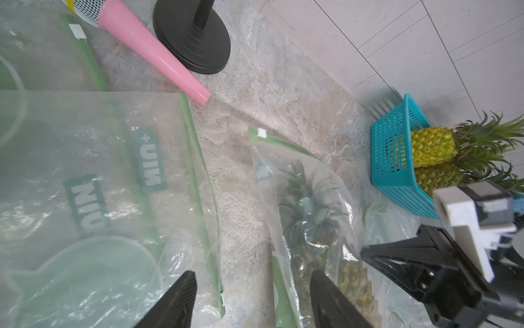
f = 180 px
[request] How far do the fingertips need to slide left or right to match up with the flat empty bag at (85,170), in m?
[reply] 0.168 m to the left
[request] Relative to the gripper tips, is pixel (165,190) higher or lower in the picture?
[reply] higher
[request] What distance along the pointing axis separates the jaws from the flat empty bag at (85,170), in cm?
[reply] 10.0 cm
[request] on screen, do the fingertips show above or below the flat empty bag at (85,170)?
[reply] below
